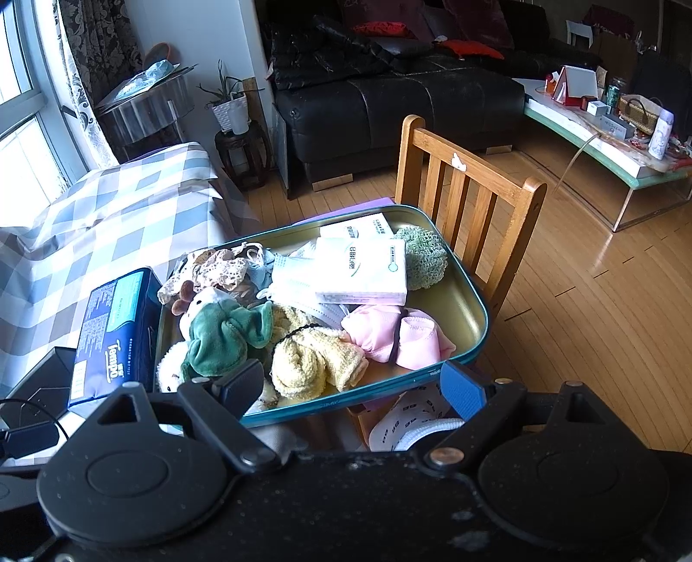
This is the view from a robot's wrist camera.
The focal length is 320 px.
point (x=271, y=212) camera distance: 108.3 cm
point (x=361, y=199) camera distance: 107.5 cm
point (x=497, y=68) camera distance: 146.0 cm
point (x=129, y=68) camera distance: 78.0 cm
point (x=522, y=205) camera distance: 29.1 cm
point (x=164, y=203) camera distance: 48.2 cm
